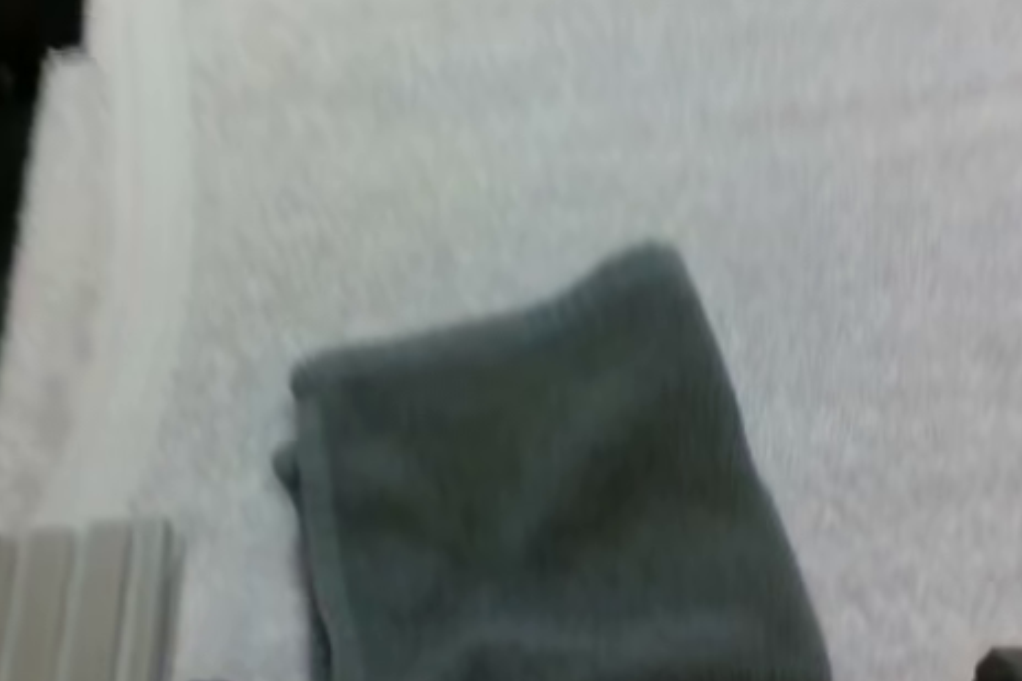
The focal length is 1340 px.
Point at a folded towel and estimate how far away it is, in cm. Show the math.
Pixel: (540, 516)
Edge pixels: (300, 556), (754, 465)
Size in pixels = √((754 − 300)² + (556 − 465)²) = 463 px
True size ≈ 13.8 cm
Depth = focal length × true size / size in pixels = 1340 × 13.8 / 463 = 39.9 cm
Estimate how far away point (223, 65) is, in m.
0.545
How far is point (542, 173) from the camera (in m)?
0.497
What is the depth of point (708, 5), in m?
0.525
